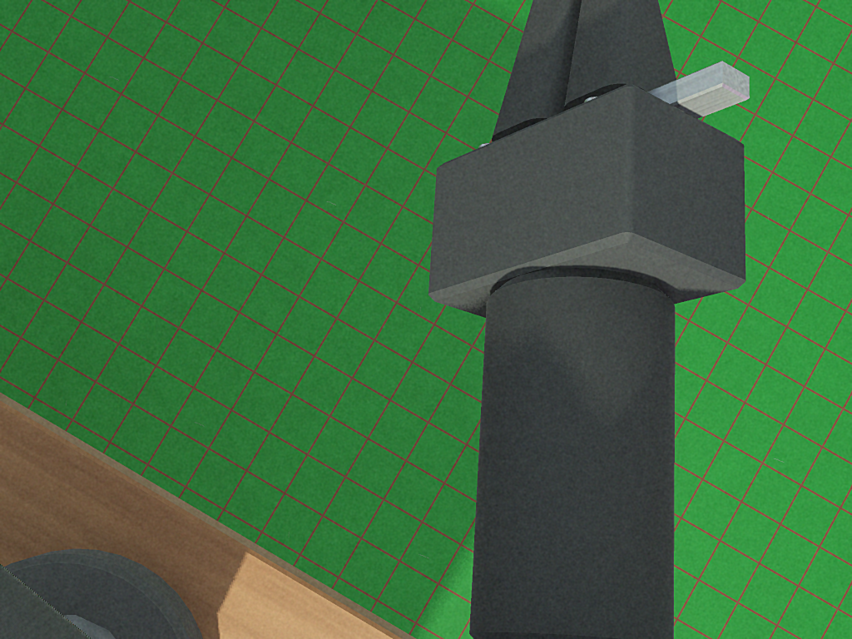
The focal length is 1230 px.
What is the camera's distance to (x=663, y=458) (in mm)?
253

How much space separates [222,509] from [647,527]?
1309mm

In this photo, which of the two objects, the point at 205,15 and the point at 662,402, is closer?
the point at 662,402

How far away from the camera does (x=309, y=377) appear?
152.3cm

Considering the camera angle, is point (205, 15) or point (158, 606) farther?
point (205, 15)

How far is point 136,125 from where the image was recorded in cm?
155.5

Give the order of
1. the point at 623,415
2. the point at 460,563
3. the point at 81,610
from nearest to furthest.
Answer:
the point at 623,415
the point at 81,610
the point at 460,563

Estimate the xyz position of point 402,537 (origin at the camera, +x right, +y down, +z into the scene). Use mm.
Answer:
(-29, 266, 1503)

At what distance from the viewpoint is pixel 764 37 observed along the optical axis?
5.149 feet

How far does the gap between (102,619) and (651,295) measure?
1.293 ft

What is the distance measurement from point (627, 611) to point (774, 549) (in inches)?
52.87

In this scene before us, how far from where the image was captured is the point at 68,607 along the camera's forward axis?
0.569 m

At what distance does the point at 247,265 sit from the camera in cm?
153.7

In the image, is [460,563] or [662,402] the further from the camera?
[460,563]

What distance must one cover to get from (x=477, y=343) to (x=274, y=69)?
434 millimetres

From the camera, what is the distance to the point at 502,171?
0.909 feet

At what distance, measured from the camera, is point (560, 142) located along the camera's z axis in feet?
0.866

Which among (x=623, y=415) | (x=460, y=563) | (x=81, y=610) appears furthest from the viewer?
(x=460, y=563)

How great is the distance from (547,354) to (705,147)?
0.190ft

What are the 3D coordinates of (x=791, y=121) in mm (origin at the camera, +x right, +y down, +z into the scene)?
(464, -252, 1558)

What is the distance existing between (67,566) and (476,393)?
978 mm

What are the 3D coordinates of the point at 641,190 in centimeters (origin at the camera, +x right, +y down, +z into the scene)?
(4.3, -2.6, 24.7)

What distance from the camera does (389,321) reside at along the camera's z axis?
153.0 cm
